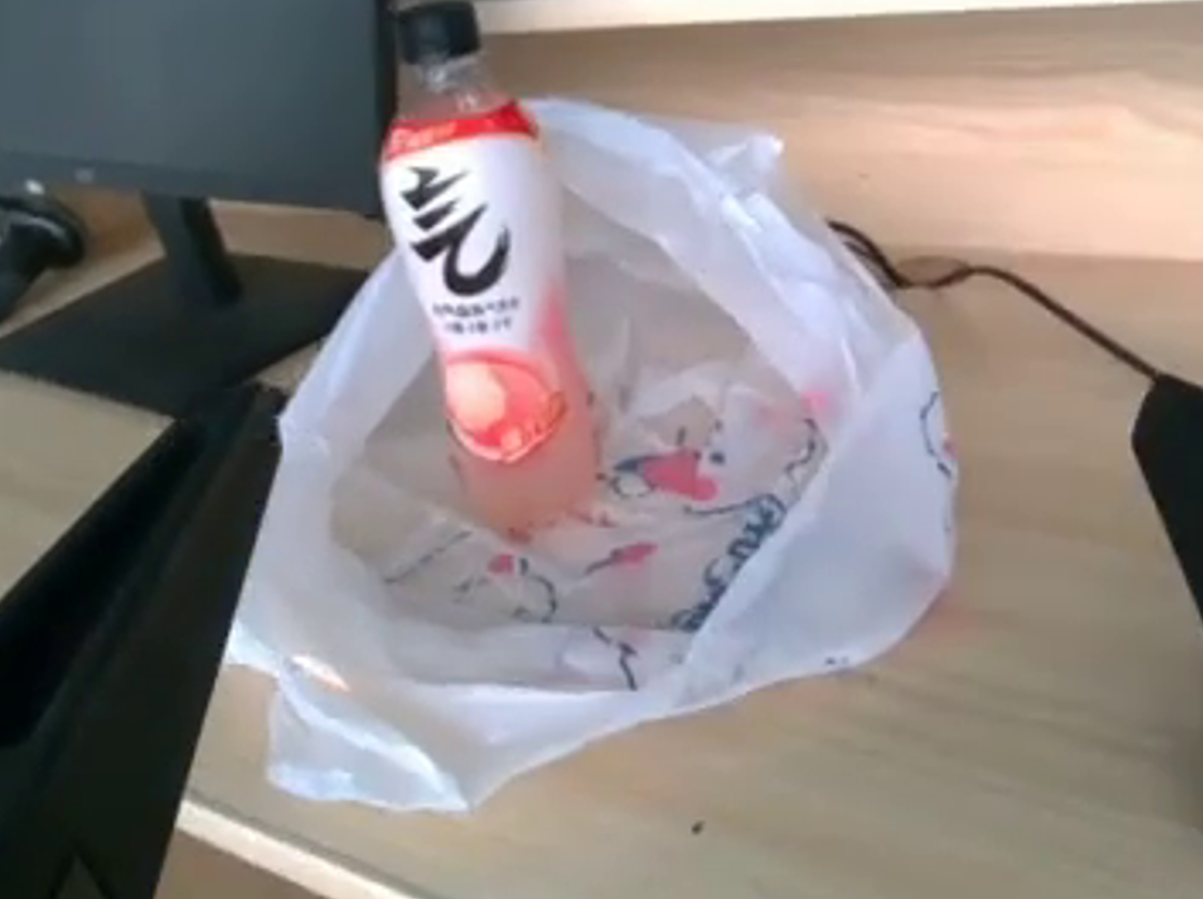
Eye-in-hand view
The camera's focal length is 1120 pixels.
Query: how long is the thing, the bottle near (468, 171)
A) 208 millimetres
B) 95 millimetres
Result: A
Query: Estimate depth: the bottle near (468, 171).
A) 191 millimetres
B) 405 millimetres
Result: B
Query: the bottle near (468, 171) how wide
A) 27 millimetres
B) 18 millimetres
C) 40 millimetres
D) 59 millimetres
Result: D
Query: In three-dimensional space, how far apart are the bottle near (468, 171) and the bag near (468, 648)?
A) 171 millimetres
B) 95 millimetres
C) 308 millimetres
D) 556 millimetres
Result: A
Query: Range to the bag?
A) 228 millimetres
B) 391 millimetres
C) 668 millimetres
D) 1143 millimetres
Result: B
